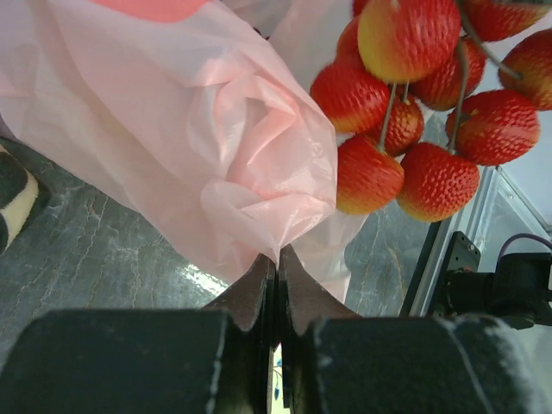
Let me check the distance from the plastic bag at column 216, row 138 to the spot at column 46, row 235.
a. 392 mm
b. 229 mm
b. 229 mm
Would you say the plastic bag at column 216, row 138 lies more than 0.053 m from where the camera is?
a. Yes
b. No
a. Yes
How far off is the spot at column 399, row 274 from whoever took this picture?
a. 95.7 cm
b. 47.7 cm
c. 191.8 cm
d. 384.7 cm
b. 47.7 cm
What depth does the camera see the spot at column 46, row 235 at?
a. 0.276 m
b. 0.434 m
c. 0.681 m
a. 0.276 m
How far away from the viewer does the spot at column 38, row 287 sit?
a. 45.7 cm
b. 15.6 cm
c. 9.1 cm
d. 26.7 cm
d. 26.7 cm
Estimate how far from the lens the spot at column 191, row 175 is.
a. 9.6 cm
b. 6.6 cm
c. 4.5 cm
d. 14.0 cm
d. 14.0 cm
